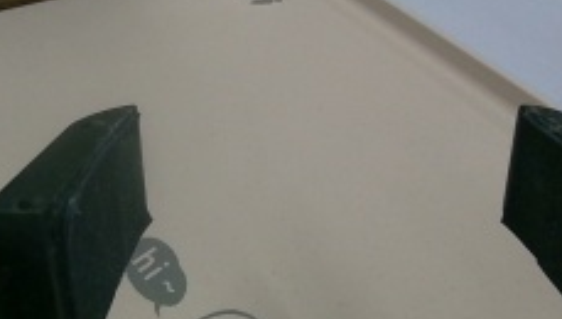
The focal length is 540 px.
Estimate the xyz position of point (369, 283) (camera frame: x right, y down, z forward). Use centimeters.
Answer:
(3.2, 4.4, 19.3)

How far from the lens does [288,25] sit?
309 mm

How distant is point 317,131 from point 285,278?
78 mm

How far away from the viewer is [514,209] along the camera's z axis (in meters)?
0.10

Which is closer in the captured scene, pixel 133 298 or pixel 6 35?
pixel 133 298

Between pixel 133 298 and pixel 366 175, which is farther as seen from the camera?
pixel 366 175

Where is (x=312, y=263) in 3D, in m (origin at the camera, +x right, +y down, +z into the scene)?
(0.012, 0.038, 0.200)

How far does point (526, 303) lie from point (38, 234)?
0.17 metres

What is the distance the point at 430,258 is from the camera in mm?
198

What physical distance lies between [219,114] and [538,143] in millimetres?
185

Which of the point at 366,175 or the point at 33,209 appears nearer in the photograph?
the point at 33,209

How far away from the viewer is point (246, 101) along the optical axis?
0.26m

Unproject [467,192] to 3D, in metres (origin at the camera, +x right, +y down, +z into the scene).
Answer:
(0.077, 0.014, 0.219)

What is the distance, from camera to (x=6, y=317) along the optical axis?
7.1cm

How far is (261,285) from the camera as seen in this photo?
0.19 metres

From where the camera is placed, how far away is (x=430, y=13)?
32.0 centimetres

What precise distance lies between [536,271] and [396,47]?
0.470ft

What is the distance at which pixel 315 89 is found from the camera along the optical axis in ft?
0.88

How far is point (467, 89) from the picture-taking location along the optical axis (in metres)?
0.26

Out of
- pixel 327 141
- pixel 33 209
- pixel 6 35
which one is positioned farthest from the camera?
pixel 6 35

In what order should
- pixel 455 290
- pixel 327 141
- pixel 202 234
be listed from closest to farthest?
pixel 455 290 < pixel 202 234 < pixel 327 141

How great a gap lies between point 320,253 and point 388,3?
0.553ft

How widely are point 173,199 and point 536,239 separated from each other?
158mm
